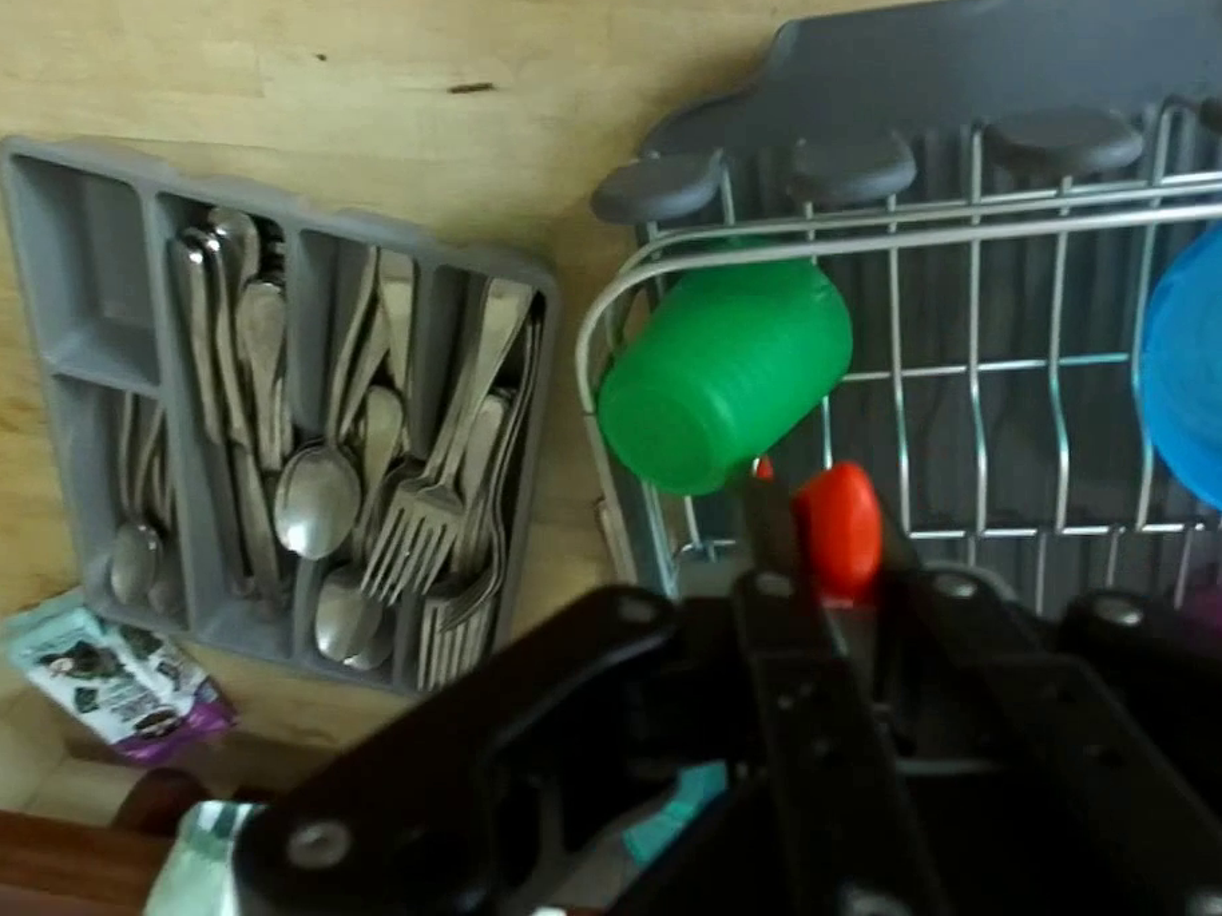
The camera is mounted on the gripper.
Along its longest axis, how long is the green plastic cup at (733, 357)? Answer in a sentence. The estimated length of the green plastic cup at (733, 357) is 10.4 cm.
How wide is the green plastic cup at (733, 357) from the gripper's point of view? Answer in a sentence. The breadth of the green plastic cup at (733, 357) is about 6.6 cm.
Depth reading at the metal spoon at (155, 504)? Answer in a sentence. Seen from the camera, the metal spoon at (155, 504) lies at a depth of 57.0 cm.
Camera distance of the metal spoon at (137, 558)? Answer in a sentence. The metal spoon at (137, 558) sits 58.6 cm from the camera.
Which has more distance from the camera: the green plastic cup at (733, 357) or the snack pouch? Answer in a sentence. Seen from the camera, of the snack pouch and the green plastic cup at (733, 357) the further one is the snack pouch.
